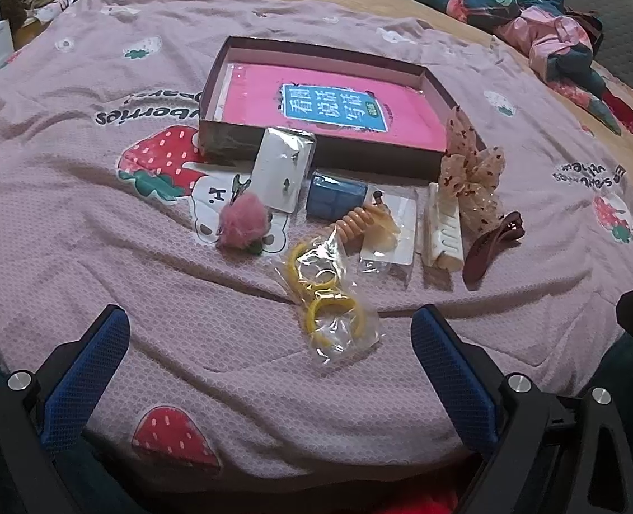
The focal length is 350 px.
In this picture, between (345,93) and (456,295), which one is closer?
(456,295)

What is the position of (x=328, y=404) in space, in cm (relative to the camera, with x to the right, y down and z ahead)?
(0.9, 8.8, 19.4)

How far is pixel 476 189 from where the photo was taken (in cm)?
27.4

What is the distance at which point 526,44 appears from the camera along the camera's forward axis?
864 mm

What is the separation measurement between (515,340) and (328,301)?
0.541 ft

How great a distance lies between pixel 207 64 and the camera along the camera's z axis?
1.266 feet

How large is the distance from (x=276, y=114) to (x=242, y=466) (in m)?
0.332

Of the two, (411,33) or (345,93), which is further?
(411,33)

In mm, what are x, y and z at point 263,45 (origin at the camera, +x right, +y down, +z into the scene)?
(-66, -290, 406)

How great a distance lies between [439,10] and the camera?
3.362 ft

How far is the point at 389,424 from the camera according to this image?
7.72 inches

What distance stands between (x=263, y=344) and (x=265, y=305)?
27mm

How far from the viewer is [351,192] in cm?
25.6

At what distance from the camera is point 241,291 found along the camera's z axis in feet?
0.745

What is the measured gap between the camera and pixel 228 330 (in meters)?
0.205

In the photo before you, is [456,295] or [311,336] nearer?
[311,336]

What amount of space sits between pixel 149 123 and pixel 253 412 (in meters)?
0.295

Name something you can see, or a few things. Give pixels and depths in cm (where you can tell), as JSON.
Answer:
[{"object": "orange spiral tie", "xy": [361, 220]}, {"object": "shallow dark box", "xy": [327, 150], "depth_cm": 29.9}, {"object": "pink pompom", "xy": [242, 223], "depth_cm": 22.5}, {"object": "cream comb clip", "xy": [440, 235], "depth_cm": 25.2}, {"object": "white earring card", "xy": [282, 175], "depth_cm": 26.5}, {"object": "pink booklet", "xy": [327, 105], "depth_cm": 37.9}]
